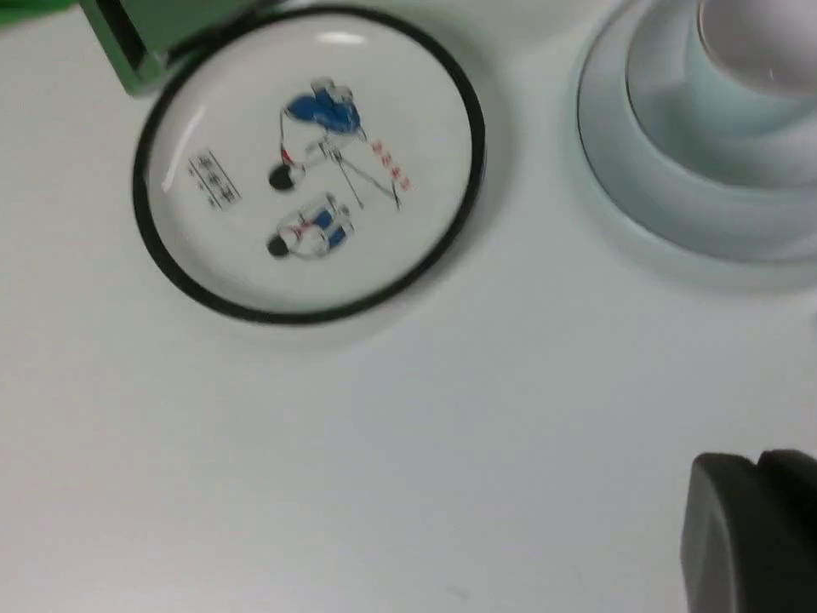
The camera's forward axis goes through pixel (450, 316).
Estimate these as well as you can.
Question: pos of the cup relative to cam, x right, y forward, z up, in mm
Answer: (142, 334, 114)

